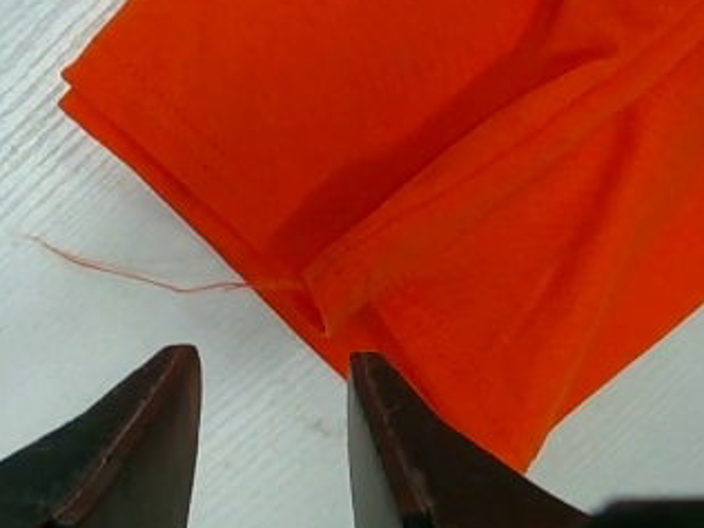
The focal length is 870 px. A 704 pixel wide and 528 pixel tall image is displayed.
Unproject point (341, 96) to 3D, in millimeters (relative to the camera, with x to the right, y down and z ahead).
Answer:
(-3, -51, 265)

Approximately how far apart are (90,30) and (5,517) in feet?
0.683

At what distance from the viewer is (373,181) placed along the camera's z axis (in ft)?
0.891

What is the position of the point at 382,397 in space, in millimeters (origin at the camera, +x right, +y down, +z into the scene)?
(4, 18, 118)

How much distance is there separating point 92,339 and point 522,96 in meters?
0.153

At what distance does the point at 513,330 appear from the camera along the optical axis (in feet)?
0.924

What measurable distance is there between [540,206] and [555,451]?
90mm

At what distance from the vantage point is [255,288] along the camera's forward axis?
27.1 cm

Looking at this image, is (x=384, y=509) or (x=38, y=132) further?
(x=38, y=132)

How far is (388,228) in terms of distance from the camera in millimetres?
252

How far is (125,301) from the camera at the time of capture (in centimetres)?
27.5

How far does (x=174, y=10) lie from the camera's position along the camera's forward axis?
25.0 cm

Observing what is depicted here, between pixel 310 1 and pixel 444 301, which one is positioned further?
pixel 444 301

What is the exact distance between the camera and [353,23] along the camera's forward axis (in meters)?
0.261

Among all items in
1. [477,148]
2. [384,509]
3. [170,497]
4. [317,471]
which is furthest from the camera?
[317,471]

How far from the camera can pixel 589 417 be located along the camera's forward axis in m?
0.307

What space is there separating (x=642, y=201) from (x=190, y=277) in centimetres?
14.2

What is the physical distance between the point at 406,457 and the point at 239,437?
20.3 cm

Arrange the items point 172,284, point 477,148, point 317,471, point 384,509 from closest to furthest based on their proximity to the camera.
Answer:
point 384,509
point 477,148
point 172,284
point 317,471

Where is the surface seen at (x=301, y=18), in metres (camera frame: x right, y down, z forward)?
(-0.015, -0.073, 0.258)

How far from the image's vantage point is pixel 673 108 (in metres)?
0.269

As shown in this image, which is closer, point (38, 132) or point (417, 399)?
point (417, 399)
